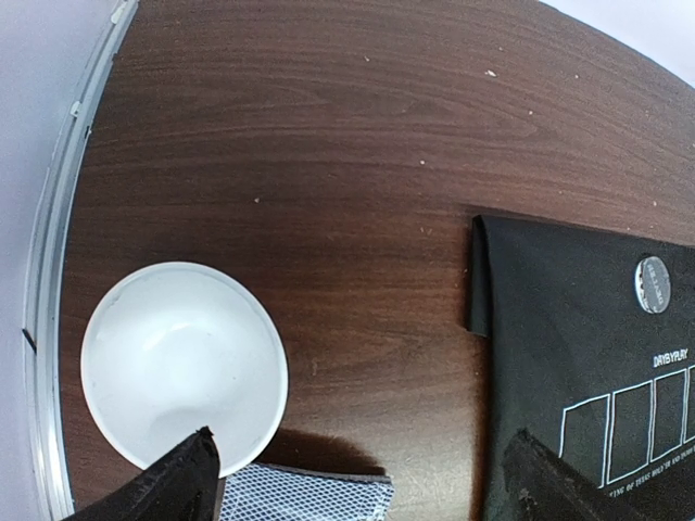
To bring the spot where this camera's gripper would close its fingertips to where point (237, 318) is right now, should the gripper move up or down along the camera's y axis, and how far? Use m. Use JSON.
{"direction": "up", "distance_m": 0.026}

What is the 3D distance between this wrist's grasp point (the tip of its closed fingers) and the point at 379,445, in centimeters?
15.5

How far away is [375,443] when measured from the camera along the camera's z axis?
0.761 ft

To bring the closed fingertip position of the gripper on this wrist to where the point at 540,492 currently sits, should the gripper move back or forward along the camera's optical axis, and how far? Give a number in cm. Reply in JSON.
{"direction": "back", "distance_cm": 2.3}

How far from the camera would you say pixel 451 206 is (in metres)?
0.273

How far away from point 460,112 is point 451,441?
0.884ft

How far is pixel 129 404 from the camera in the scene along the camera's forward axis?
0.570ft

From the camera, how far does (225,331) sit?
0.694ft

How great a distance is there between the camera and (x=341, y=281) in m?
0.247

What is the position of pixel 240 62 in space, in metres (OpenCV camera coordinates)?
(-0.098, -0.175, 0.262)

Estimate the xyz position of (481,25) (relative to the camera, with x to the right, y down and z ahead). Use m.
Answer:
(0.136, -0.270, 0.323)

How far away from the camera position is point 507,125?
0.984ft

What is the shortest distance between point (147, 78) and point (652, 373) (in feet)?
1.831

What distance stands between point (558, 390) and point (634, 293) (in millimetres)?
143

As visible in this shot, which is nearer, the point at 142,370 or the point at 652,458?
the point at 142,370

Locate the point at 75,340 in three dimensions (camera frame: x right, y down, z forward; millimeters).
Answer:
(-201, 49, 204)

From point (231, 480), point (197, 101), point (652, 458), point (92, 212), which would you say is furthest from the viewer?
point (652, 458)

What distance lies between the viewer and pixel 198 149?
24.3cm

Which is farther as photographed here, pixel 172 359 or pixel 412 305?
pixel 412 305

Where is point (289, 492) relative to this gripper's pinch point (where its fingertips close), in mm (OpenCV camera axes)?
(-41, 78, 93)

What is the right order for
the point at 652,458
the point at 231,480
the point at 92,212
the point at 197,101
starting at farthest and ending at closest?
the point at 652,458, the point at 197,101, the point at 92,212, the point at 231,480

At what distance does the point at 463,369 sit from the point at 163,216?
242 mm

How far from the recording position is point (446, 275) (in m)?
0.262

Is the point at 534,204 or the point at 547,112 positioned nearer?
the point at 534,204

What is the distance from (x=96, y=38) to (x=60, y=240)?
8.52 inches

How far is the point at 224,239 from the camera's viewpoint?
0.237 m

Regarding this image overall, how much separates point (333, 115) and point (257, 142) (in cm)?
6.3
